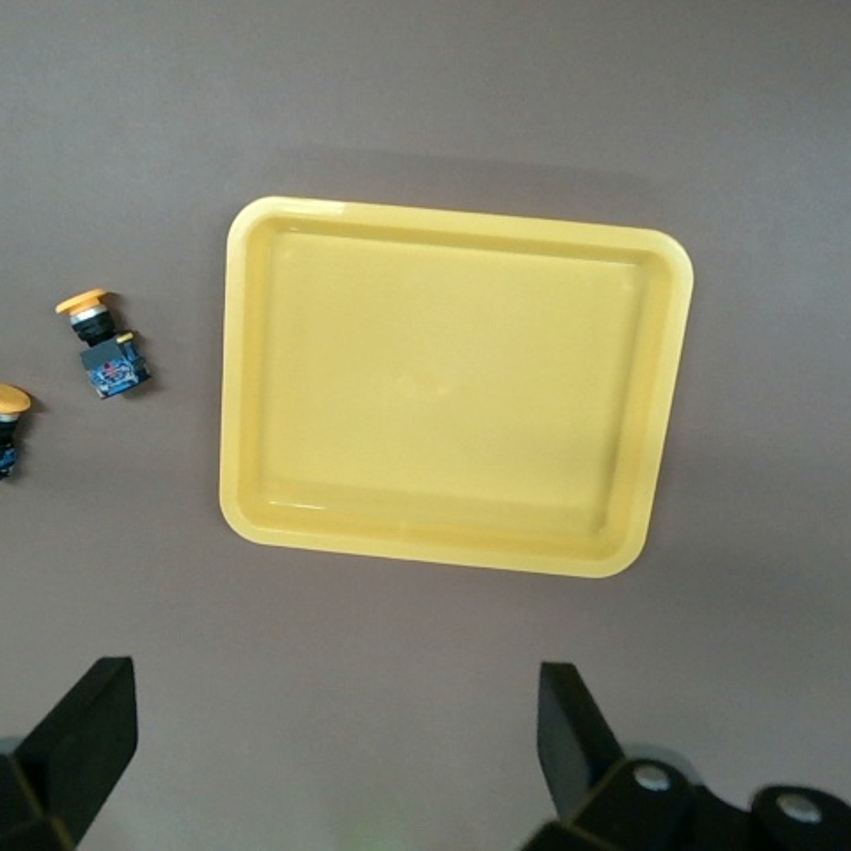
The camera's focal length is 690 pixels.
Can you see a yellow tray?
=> yes
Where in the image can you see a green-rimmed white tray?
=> can't see any green-rimmed white tray
